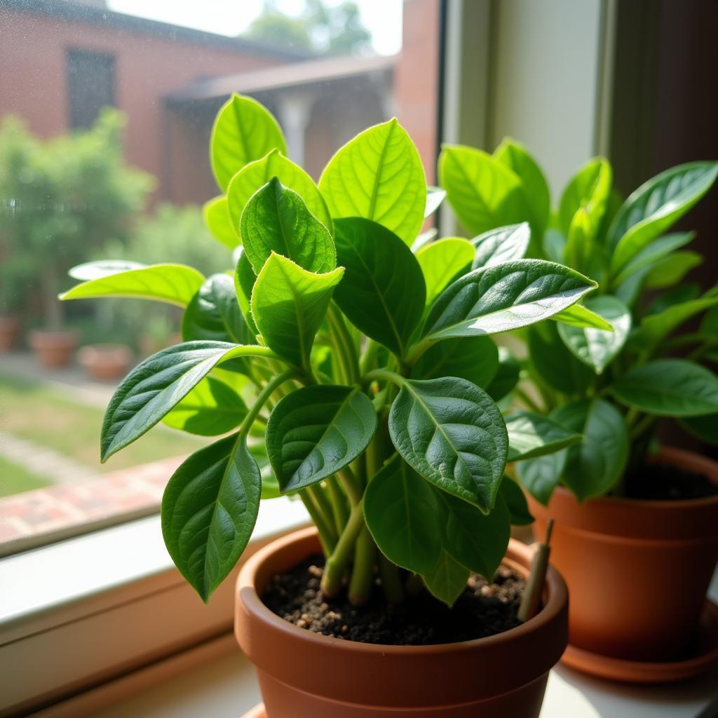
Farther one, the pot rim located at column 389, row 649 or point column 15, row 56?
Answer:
point column 15, row 56
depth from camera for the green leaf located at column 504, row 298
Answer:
roughly 50.6 centimeters
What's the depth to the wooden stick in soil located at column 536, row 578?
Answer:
roughly 59.1 centimeters
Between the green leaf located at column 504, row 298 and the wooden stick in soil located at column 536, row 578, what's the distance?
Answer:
roughly 16.7 centimeters
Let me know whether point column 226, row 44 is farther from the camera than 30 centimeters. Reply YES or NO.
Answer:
YES
